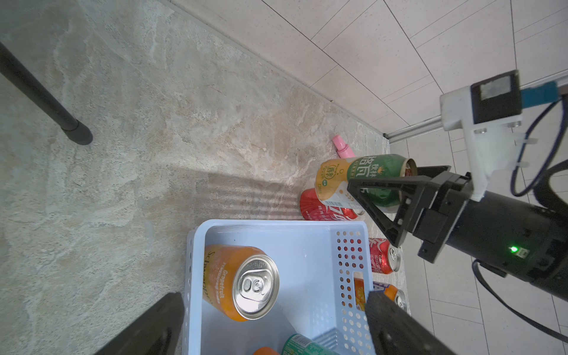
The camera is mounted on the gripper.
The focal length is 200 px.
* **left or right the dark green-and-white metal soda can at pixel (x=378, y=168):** right
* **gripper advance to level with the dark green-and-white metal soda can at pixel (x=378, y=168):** 6 in
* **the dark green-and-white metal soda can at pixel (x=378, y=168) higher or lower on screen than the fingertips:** higher
